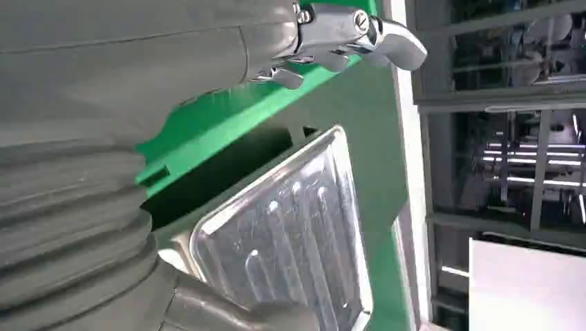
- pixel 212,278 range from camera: 0.235 m
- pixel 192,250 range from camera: 0.217 m
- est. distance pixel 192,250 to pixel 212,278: 0.034 m
